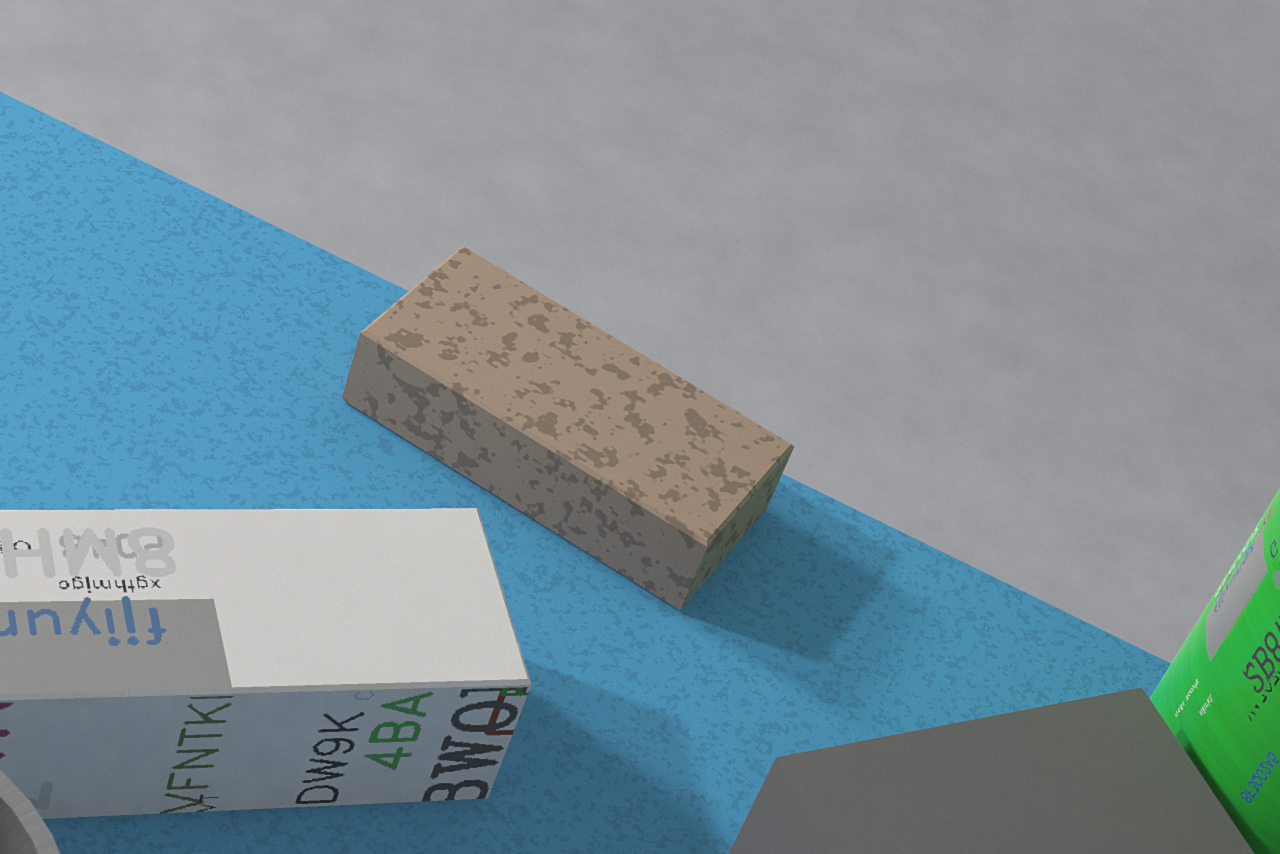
What's the camera depth reading for pixel (1091, 464)?
[A] 7 ft
[B] 4 ft
[A] 7 ft
What distance is the box located at (567, 424) from the camera at, in feet? Round it.
2 ft.
Which sits closer to the camera, pixel (268, 415) or pixel (1119, 18), in this frame?
[A] pixel (268, 415)
[B] pixel (1119, 18)
[A] pixel (268, 415)
Judging by depth only, is pixel (1187, 194) nearer to the viewer than pixel (306, 764)?
[A] Yes
[B] No
[B] No
How far is pixel (661, 71) from where the picture was taken?
[A] 7 ft
[B] 4 ft
[A] 7 ft
Check: pixel (132, 627) nearer than 1 ft to camera?
[A] No
[B] Yes
[A] No
how far away is pixel (1091, 464) from pixel (268, 415)
[A] 10 ft
[B] 5 ft
[C] 37 ft
[D] 19 ft
[B] 5 ft
